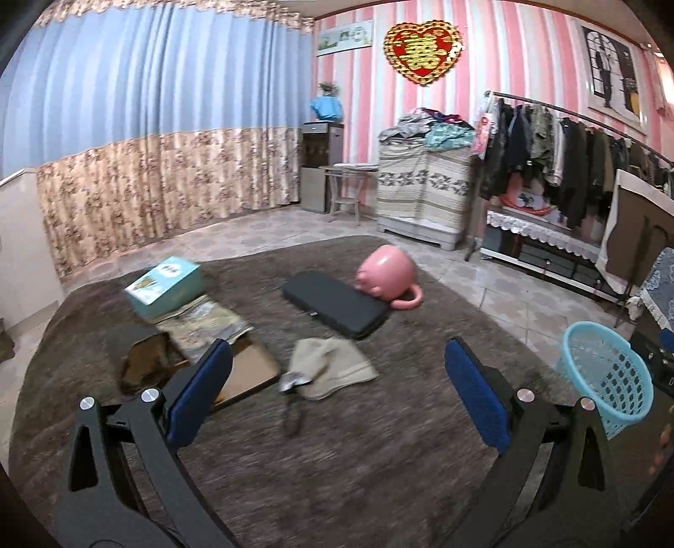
Is the spot at (373, 291) less than 700 mm from the camera? Return a boolean. -> True
How far back from the lens is the point at (290, 381)? -> Around 226 mm
Which is further into the scene, the beige cloth at (332, 364) or the spot at (172, 232)? -> The spot at (172, 232)
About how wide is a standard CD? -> A standard CD is about 12 centimetres across.
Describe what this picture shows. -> A two-jawed gripper reaches over a dark brown surface with several household items on it, in a room with long curtains, a striped wall and a rack of clothes.
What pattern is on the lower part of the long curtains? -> It has a floral pattern.
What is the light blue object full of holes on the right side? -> It is a plastic basket.
